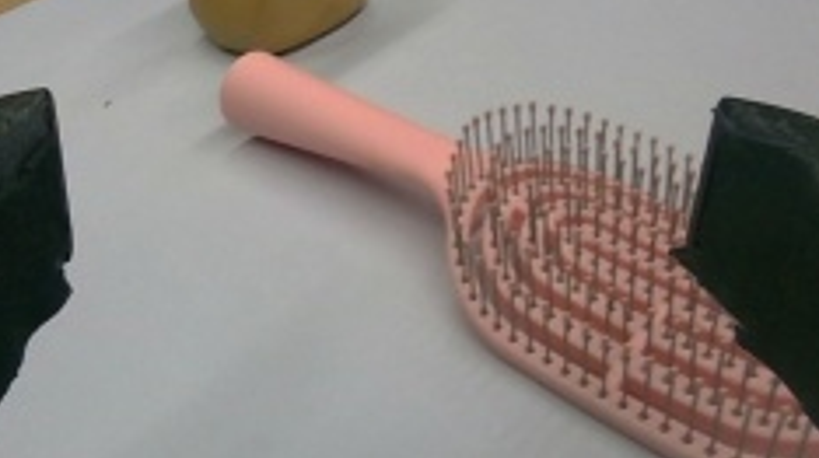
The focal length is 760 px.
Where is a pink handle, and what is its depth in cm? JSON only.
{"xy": [285, 106], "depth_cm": 26.1}
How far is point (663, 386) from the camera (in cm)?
16.9
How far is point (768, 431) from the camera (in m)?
0.16
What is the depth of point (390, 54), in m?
0.33
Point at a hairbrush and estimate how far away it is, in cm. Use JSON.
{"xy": [558, 190], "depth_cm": 21.1}
